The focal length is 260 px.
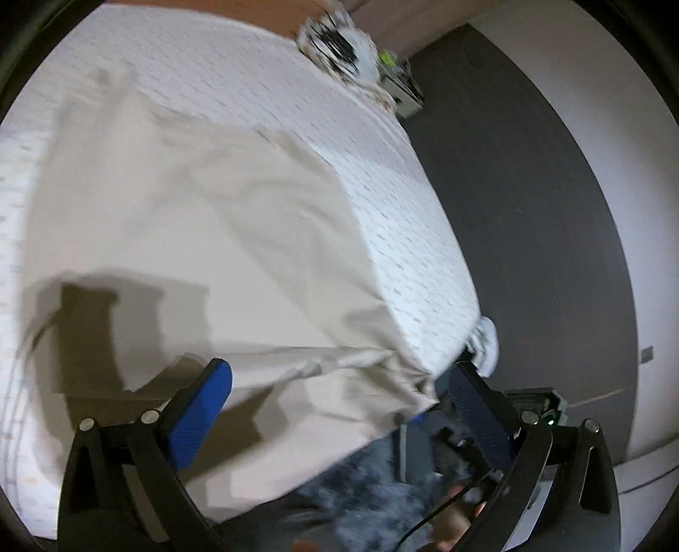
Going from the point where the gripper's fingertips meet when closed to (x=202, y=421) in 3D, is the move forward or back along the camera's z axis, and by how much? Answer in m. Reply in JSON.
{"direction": "back", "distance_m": 0.050}

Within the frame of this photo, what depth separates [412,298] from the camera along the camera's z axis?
434mm

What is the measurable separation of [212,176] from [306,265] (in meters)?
0.135

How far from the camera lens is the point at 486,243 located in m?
1.256

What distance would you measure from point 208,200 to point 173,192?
35mm

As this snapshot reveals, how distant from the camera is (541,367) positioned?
3.498ft

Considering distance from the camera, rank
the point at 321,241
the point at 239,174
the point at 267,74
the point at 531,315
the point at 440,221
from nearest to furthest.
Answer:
the point at 239,174 < the point at 321,241 < the point at 267,74 < the point at 440,221 < the point at 531,315

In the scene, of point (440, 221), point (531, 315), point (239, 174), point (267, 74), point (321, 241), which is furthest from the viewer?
point (531, 315)

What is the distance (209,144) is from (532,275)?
1440 mm

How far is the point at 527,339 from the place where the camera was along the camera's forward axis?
44.23 inches

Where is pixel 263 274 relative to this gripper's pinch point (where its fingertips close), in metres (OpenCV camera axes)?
(-0.067, -0.046, 0.100)

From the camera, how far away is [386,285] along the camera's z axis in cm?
38.7

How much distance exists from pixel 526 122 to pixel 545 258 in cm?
76.5

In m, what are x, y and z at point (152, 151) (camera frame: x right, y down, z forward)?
(-0.182, -0.132, 0.182)

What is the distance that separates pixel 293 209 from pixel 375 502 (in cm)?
98.8

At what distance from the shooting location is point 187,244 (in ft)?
0.598

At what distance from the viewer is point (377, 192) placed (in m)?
0.468

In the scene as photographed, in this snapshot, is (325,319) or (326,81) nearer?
(325,319)

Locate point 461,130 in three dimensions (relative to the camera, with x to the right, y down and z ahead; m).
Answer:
(0.742, -0.938, 1.236)

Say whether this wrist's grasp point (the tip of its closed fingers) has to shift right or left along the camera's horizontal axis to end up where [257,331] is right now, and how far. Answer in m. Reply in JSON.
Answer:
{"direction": "left", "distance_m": 0.066}

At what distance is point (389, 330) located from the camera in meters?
0.340

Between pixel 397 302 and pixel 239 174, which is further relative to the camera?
pixel 397 302

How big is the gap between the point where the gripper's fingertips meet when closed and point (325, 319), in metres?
0.143

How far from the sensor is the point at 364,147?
50.3 cm

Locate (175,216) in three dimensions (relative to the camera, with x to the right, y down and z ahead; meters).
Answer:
(-0.135, -0.058, 0.181)

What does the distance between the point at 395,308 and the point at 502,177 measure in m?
1.262

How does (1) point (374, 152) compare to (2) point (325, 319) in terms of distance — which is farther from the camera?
(1) point (374, 152)
